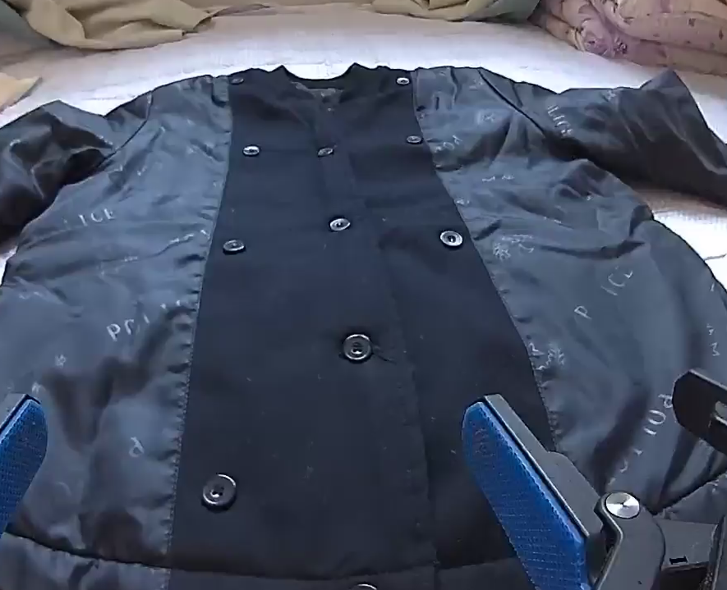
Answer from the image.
(1) Compare the depth of the surface at (2,194) and the surface at (584,450); which is closer to the camera?
Solution: The surface at (584,450) is nearer the lens.
(2) Give me the depth of the surface at (419,397).
Solution: Approximately 0.228 metres.
(3) depth of the surface at (16,333)
Solution: The surface at (16,333) sits about 0.229 metres away.
(4) Please tell me the depth of the surface at (274,344) as seen from the camera.
Solution: Estimated at 0.252 metres.
(5) Quick one: depth of the surface at (494,385)?
Solution: The depth is 0.234 metres.
